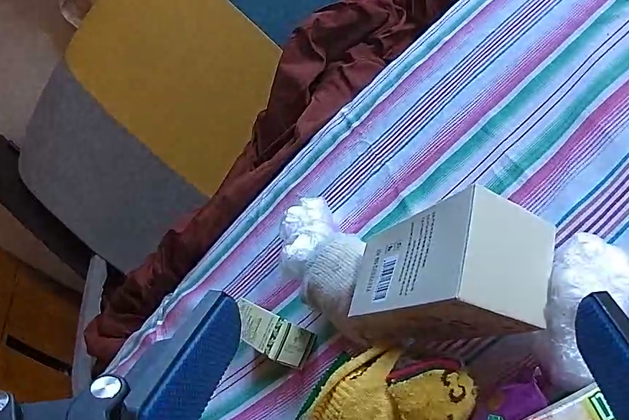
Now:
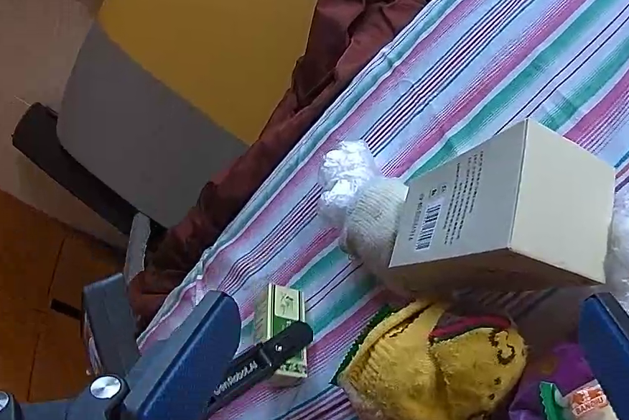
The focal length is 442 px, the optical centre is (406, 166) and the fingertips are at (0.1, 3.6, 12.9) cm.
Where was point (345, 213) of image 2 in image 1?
[306, 266]
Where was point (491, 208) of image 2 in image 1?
[441, 264]
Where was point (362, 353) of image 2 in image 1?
[324, 394]
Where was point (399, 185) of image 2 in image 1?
[357, 241]
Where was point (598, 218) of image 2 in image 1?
[539, 272]
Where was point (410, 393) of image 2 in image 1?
out of view
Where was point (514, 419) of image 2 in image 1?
out of view
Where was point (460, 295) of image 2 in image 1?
[413, 342]
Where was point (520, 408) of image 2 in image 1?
out of view
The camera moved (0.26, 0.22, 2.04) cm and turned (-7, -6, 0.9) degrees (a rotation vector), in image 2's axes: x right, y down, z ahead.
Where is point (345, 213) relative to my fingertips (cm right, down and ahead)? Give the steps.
Same point in image 1: (306, 266)
Lens distortion: too large to triangulate
Depth ~ 28.8 cm
Right of the camera = (x - centre x) * depth / focal length = (345 - 406) * 28.8 / 442 = -4.0 cm
Down from the camera = (y - centre y) * depth / focal length = (213 - 166) * 28.8 / 442 = 3.1 cm
Offset = (right, down, depth) - fingertips = (-4.0, 3.1, 28.8) - (0.1, 3.6, 12.9) = (-4.1, -0.5, 15.9) cm
Is that point where the fingertips would close? no
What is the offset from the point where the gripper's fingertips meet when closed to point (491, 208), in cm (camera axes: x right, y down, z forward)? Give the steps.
Same point in image 1: (441, 264)
Lens distortion: small
Corrected for the turn = (441, 264) rotated by (7, 6, -0.9) degrees = (488, 209)
Parallax in x = 488 - 491 = -3 px, too small to triangulate
Depth ~ 16.0 cm
Right of the camera = (x - centre x) * depth / focal length = (491 - 406) * 16.0 / 442 = 3.1 cm
Down from the camera = (y - centre y) * depth / focal length = (208 - 166) * 16.0 / 442 = 1.5 cm
Offset = (right, down, depth) - fingertips = (3.1, 1.5, 16.0) - (0.1, 3.6, 12.9) = (3.0, -2.1, 3.1) cm
Is that point where the fingertips would close? no
